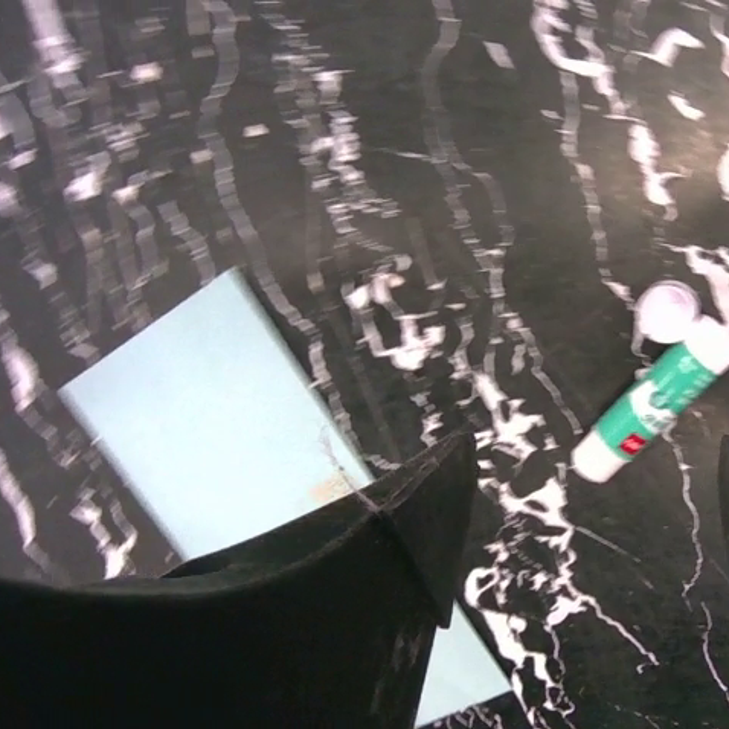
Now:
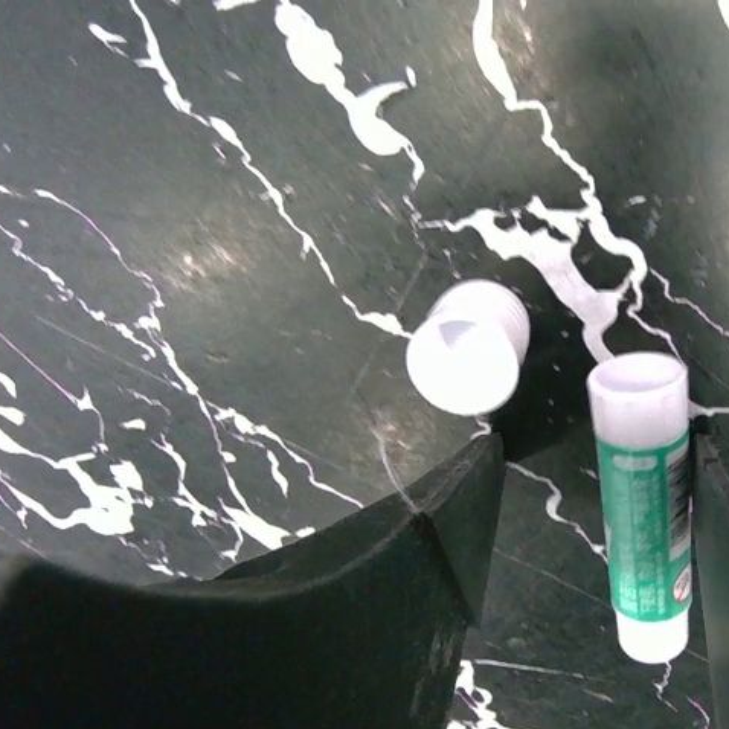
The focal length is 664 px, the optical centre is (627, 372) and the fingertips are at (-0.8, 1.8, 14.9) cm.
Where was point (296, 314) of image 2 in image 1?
[572, 270]
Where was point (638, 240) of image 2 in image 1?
out of view
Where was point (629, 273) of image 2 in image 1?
out of view
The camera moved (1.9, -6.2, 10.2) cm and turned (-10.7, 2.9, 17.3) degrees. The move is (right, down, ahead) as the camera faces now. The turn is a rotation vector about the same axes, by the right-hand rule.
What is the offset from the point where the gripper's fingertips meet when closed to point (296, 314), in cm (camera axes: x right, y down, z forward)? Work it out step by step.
Match in image 1: (572, 270)
Lens distortion: small
Without the rotation = (572, 270) rotated by (10.7, -2.9, -17.3) degrees = (487, 166)
Parallax in x = 487 - 296 = 191 px
Pixels from centre = 487 - 627 = -140 px
Depth = (focal length · move right - pixels from centre · move ahead) / parallax = (664 · 1.9 - (-140) · 10.2) / 191 = (1261.6 - (-1428)) / 191 = 2689.6 / 191 = 14.1 cm
Right of the camera = (x - centre x) · depth / focal length = (296 - 627) · 14.1 / 664 = -7.0 cm
Down from the camera = (y - centre y) · depth / focal length = (314 - 372) · 14.1 / 664 = -1.2 cm
Offset = (right, down, depth) - fingertips = (-7.0, -1.2, 14.1) - (-0.8, 1.8, 14.9) = (-6.2, -3.0, -0.8) cm
Between the fingers? no
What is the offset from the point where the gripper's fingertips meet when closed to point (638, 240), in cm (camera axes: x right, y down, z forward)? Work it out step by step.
Match in image 1: out of view, so can't triangulate
Estimated depth ≈ 13.1 cm
Right of the camera = (x - centre x) · depth / focal length = (638 - 627) · 13.1 / 664 = 0.2 cm
Down from the camera = (y - centre y) · depth / focal length = (240 - 372) · 13.1 / 664 = -2.6 cm
Offset = (right, down, depth) - fingertips = (0.2, -2.6, 13.1) - (-0.8, 1.8, 14.9) = (1.0, -4.4, -1.8) cm
Between the fingers? no
